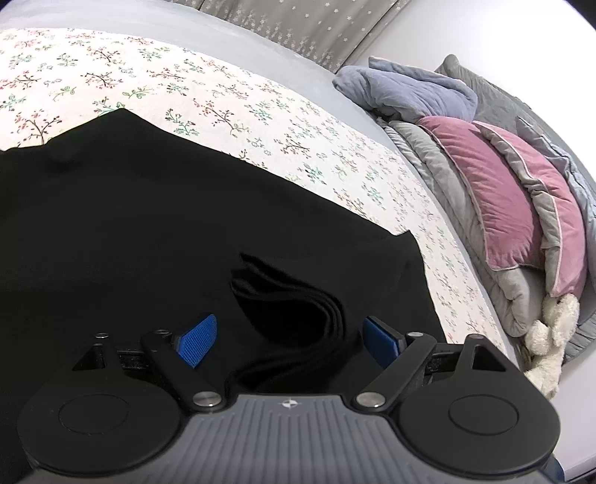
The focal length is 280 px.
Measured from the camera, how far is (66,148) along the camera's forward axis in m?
0.132

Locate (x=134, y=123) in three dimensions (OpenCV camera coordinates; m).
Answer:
(-0.120, -0.101, 0.171)

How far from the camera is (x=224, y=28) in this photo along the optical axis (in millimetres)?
692

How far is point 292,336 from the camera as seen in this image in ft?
0.510

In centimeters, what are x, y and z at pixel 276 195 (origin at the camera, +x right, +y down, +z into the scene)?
(-1.2, -5.1, 23.2)

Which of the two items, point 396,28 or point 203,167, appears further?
point 396,28

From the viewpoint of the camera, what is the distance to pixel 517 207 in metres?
0.481

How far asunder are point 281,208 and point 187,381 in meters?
0.180

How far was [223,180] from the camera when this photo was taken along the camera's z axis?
207 mm

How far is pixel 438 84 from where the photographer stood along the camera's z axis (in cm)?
98.0

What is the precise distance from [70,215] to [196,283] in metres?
0.087

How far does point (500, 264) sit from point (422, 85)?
839mm

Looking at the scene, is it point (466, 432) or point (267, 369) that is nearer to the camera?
point (466, 432)

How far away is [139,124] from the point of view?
6.85 inches

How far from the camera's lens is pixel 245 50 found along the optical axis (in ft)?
1.901

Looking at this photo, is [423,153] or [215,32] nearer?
[215,32]

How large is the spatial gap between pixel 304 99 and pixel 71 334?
55.4 cm

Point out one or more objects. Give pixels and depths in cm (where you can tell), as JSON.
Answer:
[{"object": "floral bedsheet", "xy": [231, 97], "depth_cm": 33.1}, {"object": "plush toy", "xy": [551, 328]}, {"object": "black pants", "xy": [157, 223], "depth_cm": 15.5}, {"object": "pillows", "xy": [514, 194], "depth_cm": 49.7}]
